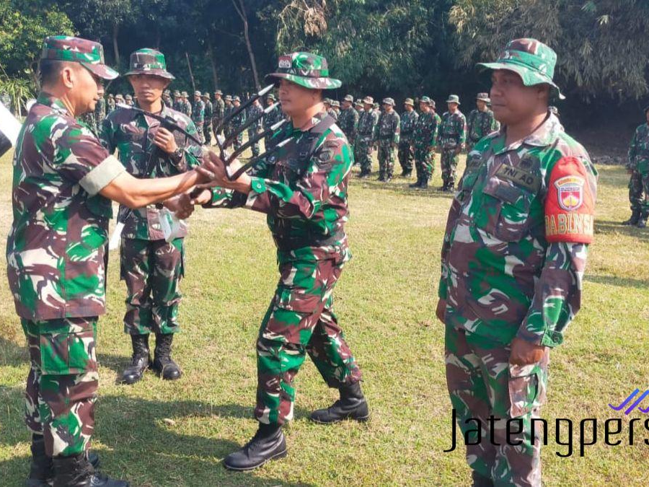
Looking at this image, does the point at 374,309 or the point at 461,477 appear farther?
the point at 374,309

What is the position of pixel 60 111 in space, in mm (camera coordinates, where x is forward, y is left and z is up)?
(3028, 1327, 664)

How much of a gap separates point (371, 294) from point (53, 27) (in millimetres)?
33612

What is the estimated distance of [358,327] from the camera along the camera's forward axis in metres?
5.82

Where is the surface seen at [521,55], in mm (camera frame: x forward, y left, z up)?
(2724, -889, 848)

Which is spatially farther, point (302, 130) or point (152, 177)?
point (152, 177)

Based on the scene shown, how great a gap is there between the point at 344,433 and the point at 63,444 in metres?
1.74

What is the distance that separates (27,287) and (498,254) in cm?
228

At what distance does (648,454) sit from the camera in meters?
3.73

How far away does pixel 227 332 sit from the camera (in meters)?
5.62

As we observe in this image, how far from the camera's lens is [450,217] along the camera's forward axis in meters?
3.19

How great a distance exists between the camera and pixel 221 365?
4.98 meters

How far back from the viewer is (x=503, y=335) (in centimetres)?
274

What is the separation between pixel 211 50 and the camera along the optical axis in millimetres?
37679

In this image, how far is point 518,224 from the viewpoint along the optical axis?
2.66m

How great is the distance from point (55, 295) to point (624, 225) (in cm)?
1052

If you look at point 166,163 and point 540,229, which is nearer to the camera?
point 540,229

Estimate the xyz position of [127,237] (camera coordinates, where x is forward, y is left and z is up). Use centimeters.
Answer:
(464, 152, 5)

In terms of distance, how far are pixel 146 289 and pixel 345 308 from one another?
2247mm

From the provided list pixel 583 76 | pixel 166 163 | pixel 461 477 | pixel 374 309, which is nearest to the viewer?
pixel 461 477

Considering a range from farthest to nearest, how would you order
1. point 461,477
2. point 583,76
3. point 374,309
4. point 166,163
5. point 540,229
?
1. point 583,76
2. point 374,309
3. point 166,163
4. point 461,477
5. point 540,229

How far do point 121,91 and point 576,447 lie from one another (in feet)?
121

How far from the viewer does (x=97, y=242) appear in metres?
3.12
